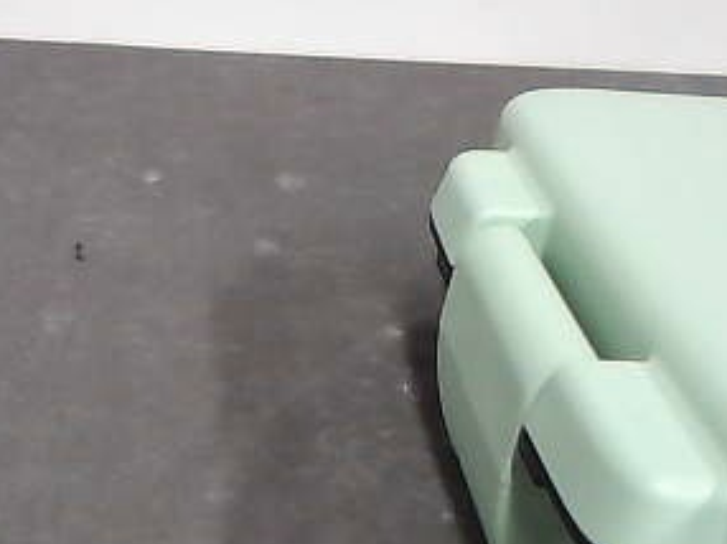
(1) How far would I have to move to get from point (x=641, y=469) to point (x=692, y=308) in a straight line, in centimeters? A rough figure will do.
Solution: ~6 cm
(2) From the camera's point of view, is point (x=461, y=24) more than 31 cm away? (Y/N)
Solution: Y
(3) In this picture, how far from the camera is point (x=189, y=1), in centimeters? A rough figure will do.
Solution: ~69 cm
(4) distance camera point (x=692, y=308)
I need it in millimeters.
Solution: ~271 mm
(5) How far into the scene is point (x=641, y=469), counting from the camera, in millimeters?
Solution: ~226 mm
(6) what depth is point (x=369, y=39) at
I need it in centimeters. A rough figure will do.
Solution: ~72 cm
